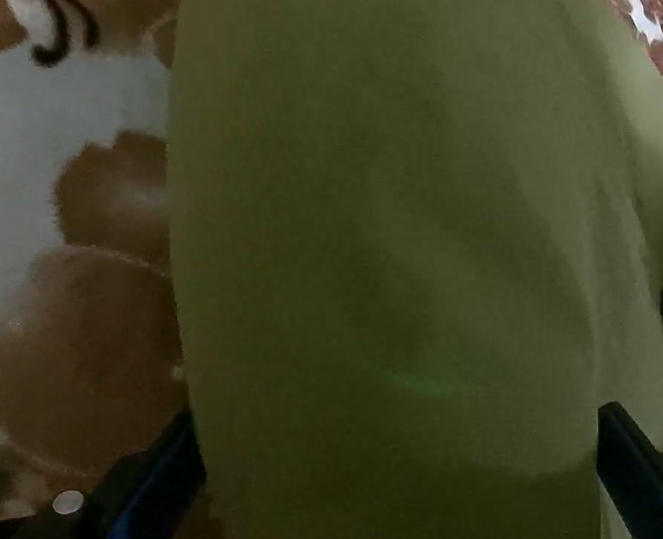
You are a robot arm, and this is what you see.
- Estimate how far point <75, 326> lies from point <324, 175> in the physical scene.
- 81 millimeters
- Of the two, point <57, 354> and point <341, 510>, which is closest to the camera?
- Point <341, 510>
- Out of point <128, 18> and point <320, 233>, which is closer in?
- Point <320, 233>
